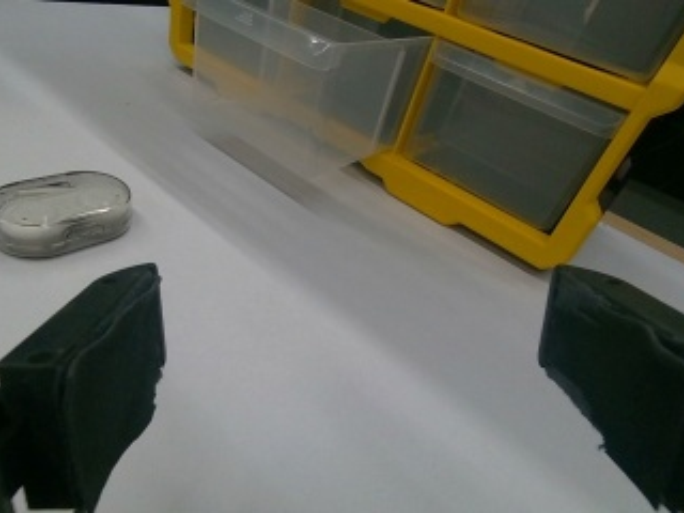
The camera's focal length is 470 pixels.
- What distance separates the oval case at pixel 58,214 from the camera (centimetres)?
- Approx. 20 centimetres
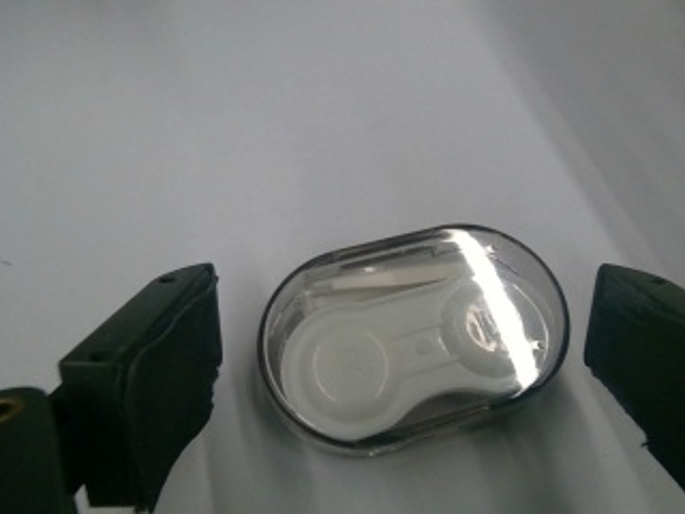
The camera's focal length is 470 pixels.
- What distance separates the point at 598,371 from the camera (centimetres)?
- Approx. 9 centimetres
